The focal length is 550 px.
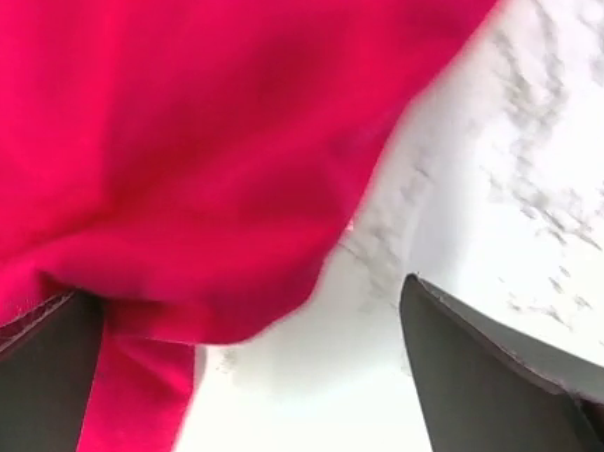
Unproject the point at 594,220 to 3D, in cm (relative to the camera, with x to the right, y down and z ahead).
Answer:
(8.2, -0.2, 15.9)

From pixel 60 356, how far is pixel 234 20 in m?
0.090

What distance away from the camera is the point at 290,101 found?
0.140 m

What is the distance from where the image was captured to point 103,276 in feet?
0.469

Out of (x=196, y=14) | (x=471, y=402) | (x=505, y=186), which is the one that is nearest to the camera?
(x=471, y=402)

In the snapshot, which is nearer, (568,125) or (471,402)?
(471,402)

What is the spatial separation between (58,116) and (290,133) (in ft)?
0.197

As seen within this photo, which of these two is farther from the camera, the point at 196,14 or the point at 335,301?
the point at 335,301

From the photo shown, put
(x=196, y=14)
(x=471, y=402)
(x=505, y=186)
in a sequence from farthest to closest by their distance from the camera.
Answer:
(x=505, y=186)
(x=196, y=14)
(x=471, y=402)

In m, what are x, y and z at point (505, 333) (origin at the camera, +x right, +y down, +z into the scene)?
(0.038, 0.020, 0.106)

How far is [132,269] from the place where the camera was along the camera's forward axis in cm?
14.3

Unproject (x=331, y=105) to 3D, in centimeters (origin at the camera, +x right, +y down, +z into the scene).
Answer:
(0.7, -3.0, 13.9)

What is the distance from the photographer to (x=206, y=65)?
13.8 cm

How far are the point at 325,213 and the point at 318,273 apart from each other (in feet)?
0.062

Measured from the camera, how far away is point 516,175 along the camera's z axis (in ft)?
0.506

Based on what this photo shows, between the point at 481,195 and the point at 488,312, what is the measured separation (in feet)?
0.116

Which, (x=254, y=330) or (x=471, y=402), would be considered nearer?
(x=471, y=402)

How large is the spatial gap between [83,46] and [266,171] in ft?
0.184

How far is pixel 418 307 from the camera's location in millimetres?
139

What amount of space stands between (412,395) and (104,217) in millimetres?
105

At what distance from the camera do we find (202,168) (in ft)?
0.467

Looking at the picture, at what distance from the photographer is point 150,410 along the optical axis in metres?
0.161

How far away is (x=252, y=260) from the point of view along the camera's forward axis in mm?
145
